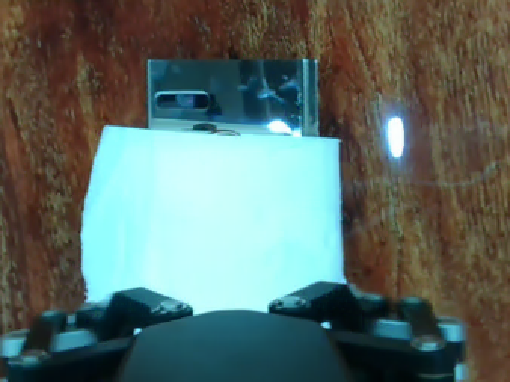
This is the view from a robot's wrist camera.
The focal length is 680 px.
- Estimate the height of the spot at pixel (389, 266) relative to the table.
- 0 mm
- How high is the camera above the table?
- 414 mm
